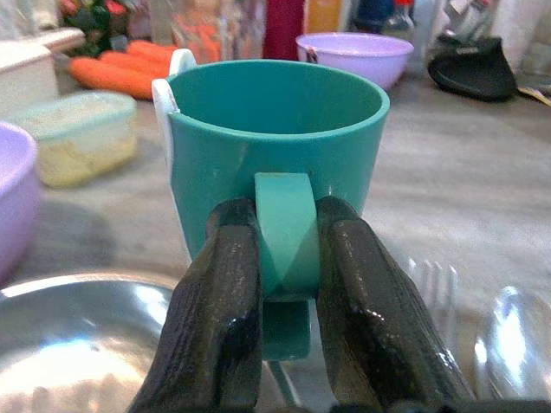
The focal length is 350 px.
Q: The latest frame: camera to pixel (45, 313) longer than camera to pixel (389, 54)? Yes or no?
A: no
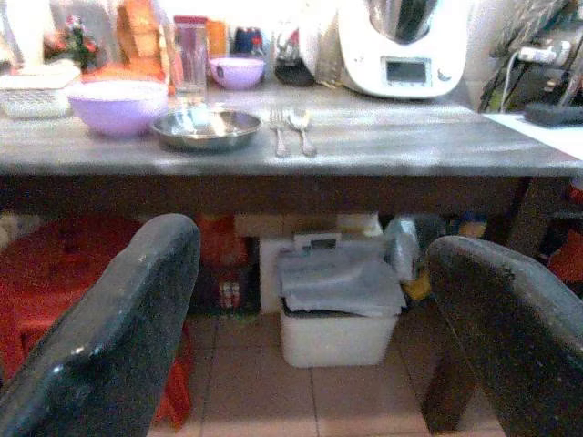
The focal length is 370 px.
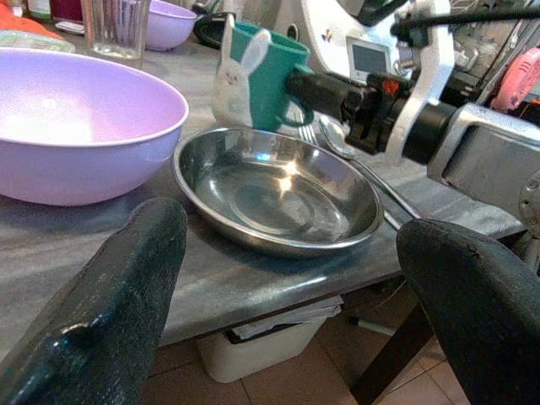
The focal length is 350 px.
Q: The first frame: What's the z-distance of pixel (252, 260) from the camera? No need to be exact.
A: 7cm
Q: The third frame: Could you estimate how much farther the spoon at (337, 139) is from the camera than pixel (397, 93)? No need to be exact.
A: 15cm
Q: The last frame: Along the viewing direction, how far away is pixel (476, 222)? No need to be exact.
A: 34cm
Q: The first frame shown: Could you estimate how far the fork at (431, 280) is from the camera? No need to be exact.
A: 18cm
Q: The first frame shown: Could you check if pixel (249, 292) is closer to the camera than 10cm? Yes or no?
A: yes
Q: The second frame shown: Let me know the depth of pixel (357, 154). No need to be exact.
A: 52cm
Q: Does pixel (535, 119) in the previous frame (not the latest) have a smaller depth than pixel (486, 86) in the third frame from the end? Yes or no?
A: no
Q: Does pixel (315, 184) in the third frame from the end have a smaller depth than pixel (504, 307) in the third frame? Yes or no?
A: no
